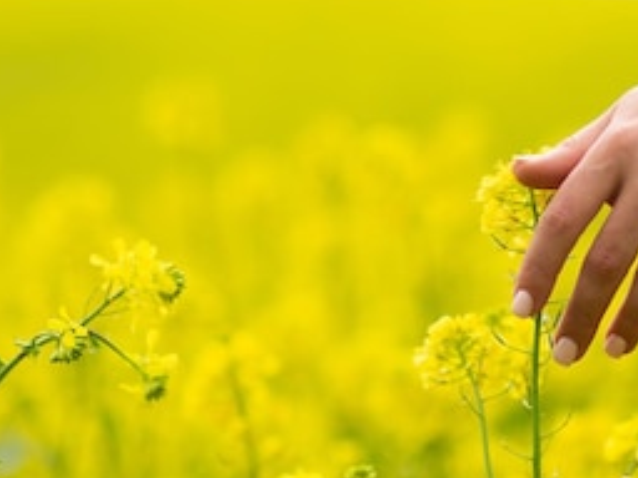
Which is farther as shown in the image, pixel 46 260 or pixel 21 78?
pixel 21 78

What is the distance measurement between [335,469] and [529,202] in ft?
8.01

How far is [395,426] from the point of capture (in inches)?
174

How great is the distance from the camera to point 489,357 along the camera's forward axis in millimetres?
2347

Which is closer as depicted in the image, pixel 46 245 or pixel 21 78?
pixel 46 245

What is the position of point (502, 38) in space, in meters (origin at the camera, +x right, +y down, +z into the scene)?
(1.74, -1.91, 19.16)

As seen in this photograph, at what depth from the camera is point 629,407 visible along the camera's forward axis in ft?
16.9

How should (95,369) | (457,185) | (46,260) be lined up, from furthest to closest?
(457,185) → (46,260) → (95,369)

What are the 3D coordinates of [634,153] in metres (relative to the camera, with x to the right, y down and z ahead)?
(0.32, -0.09, 2.02)

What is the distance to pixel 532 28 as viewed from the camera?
19.6m

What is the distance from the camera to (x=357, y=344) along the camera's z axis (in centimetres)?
497

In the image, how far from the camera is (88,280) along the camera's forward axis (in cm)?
492

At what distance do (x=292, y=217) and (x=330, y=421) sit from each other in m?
1.90

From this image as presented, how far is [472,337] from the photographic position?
2341mm

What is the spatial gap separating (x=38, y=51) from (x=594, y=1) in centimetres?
643

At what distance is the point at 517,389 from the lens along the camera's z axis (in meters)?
2.35

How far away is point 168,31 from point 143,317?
17783 millimetres

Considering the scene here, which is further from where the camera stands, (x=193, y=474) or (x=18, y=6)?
(x=18, y=6)

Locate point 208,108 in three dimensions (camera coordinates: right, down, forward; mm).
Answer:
(-332, -392, 6073)

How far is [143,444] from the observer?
171 inches

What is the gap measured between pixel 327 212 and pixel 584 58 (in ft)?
40.3

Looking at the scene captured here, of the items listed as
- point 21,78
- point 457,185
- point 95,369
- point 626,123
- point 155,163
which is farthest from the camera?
point 21,78

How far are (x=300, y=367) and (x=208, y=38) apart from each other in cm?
1442
